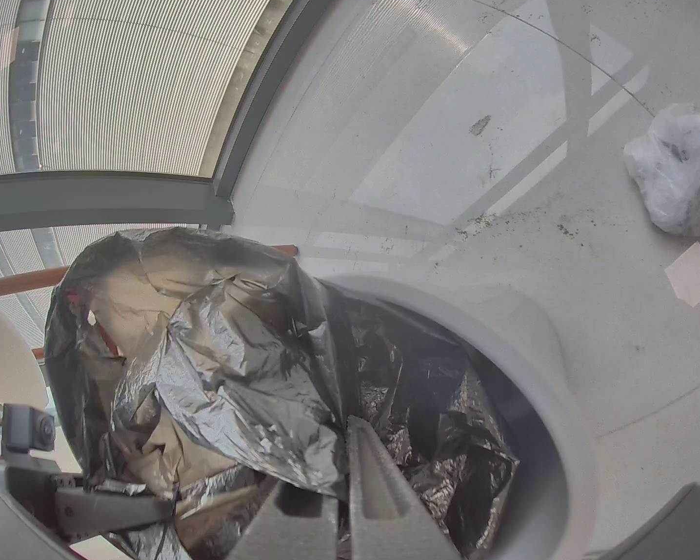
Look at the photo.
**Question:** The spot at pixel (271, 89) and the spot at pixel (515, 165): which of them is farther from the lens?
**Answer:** spot at pixel (271, 89)

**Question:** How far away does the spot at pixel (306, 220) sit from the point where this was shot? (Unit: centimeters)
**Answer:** 52.8

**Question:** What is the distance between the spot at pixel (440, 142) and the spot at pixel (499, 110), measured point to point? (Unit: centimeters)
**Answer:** 8.9

